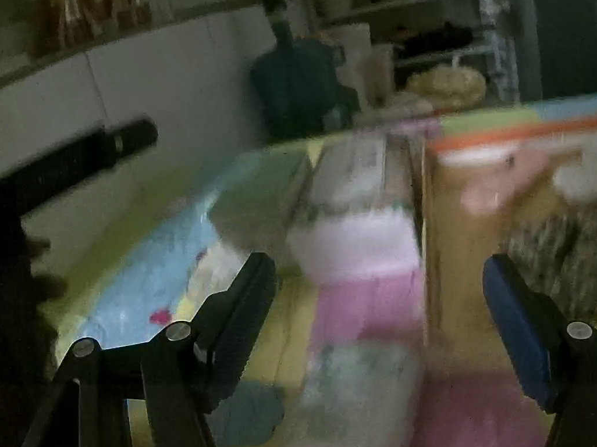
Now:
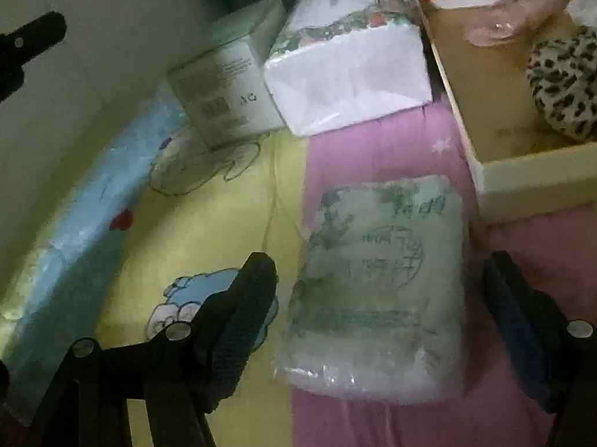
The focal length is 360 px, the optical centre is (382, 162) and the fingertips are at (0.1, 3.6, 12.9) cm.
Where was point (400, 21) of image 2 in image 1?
[397, 207]
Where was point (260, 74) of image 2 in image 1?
[284, 230]
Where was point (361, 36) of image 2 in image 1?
[364, 218]
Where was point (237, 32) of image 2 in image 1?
[268, 189]
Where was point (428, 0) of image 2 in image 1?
[434, 155]
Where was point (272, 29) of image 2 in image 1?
[297, 189]
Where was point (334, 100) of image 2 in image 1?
[341, 262]
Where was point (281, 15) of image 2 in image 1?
[307, 173]
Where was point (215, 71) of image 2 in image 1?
[248, 219]
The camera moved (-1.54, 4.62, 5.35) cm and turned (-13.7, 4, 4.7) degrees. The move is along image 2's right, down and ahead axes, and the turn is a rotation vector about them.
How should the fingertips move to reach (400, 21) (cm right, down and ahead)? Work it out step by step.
Same point in image 1: (397, 207)
Lens distortion: too large to triangulate
Depth ≈ 16.7 cm
Right of the camera ≈ 0.9 cm
Down from the camera ≈ -6.9 cm
Offset = (right, down, depth) - fingertips = (0.9, -6.9, 16.7) - (0.1, 3.6, 12.9) = (0.8, -10.5, 3.8) cm
Would closing now pinch that exact spot? no
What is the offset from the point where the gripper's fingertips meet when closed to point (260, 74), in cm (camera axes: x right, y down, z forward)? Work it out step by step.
Same point in image 1: (284, 230)
Lens distortion: too large to triangulate
Depth ≈ 19.4 cm
Right of the camera ≈ -7.0 cm
Down from the camera ≈ -5.1 cm
Offset = (right, down, depth) - fingertips = (-7.0, -5.1, 19.4) - (0.1, 3.6, 12.9) = (-7.1, -8.7, 6.5) cm
Would closing now pinch that exact spot? no
